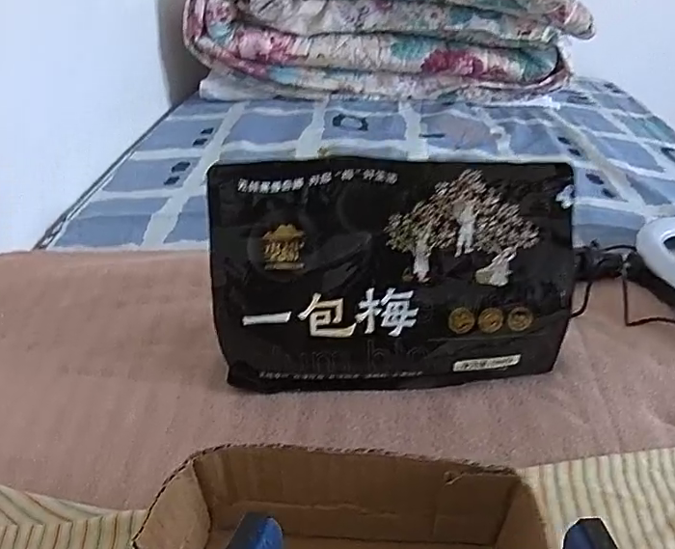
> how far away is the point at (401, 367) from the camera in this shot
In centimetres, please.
That's 38.9 centimetres.
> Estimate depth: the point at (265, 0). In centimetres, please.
The depth is 97.9 centimetres.
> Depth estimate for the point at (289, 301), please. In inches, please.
Estimated at 14.7 inches.
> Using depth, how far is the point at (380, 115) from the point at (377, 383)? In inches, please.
They're about 27.1 inches apart.
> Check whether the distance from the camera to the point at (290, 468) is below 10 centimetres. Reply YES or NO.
NO.
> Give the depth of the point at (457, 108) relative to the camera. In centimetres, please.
About 104.1 centimetres from the camera.
